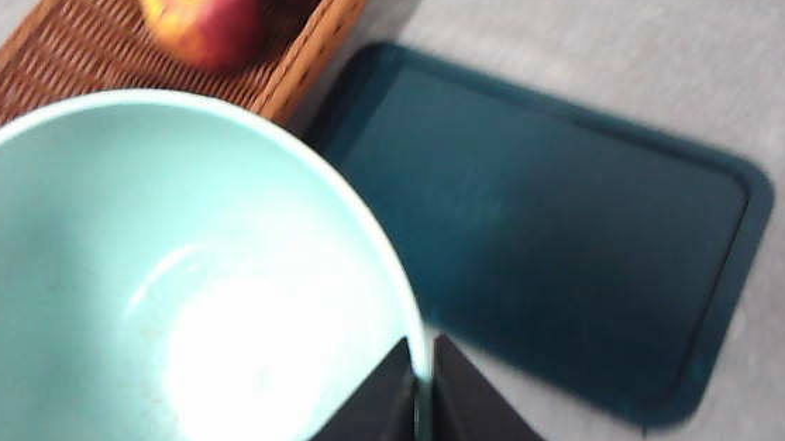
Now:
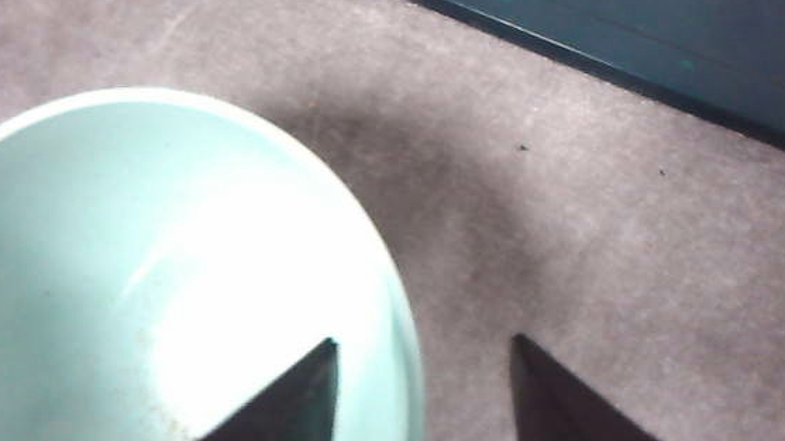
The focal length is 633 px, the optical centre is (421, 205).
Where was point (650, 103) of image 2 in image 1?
[502, 371]
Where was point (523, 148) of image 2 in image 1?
hidden
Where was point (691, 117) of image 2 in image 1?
[520, 379]
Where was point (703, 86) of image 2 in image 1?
[523, 366]
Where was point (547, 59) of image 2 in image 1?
hidden
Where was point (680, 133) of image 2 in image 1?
[515, 386]
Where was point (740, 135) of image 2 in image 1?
[542, 389]
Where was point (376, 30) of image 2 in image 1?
hidden
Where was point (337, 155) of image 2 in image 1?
hidden
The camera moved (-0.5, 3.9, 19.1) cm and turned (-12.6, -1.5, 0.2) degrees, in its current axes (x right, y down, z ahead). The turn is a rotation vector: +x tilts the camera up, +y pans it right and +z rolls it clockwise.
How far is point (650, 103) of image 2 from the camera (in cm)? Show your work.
Same point in image 1: (502, 371)
Lens distortion: small
Without the rotation = (502, 371) rotated by (12.6, 1.5, -0.2) degrees = (516, 228)
Disparity in x = 516 - 650 = -134 px
Pixels from centre = 516 - 421 = 95 px
Depth = (focal length · move right - pixels from centre · move ahead) / disparity = (633 · (-0.5) - 95 · 19.1) / (-134) = (-316.5 - 1814.5) / (-134) = -2131 / (-134) = 15.9 cm
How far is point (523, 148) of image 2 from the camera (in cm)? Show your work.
Same point in image 1: hidden, so can't triangulate
Depth by eye ≈ 16.4 cm
